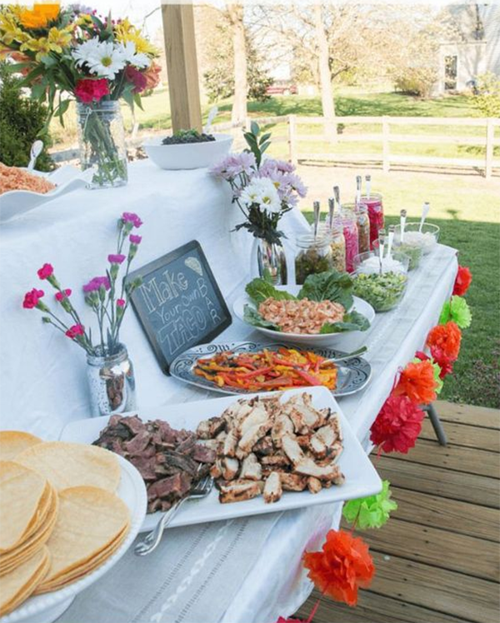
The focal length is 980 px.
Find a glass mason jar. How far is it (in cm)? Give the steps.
Location: (102, 143)
Endpoints: (96, 103), (110, 186)
Size in the image = sqrt((110 - 96)^2 + (186 - 103)^2) = 84 px
Physical size ≈ 16.1 cm
Depth = focal length * physical size / size in the image = 980 * 16.1 / 84 = 187.8 cm
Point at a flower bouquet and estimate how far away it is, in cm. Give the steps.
Location: (109, 321)
Endpoints: (101, 414), (122, 214)
Size in the image = sqrt((122 - 101)^2 + (414 - 214)^2) = 201 px
Physical size ≈ 31.6 cm
Depth = focal length * physical size / size in the image = 980 * 31.6 / 201 = 154.1 cm
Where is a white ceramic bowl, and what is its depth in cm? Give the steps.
Location: (301, 337)
Endpoints: (236, 316), (371, 322)
Size in the image = sqrt((371 - 236)^2 + (322 - 316)^2) = 135 px
Physical size ≈ 24.6 cm
Depth = focal length * physical size / size in the image = 980 * 24.6 / 135 = 178.6 cm
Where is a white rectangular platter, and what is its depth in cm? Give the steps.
Location: (248, 507)
Endpoints: (61, 437), (378, 477)
Size in the image = sqrt((378 - 61)^2 + (477 - 437)^2) = 320 px
Physical size ≈ 44.3 cm
Depth = focal length * physical size / size in the image = 980 * 44.3 / 320 = 135.7 cm
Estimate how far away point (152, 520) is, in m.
1.288
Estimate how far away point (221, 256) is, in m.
2.074
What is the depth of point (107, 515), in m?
1.177
